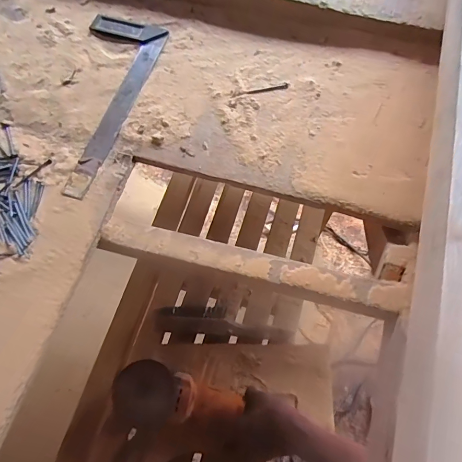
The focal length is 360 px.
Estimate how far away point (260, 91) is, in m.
0.427
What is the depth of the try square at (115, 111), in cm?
43.4
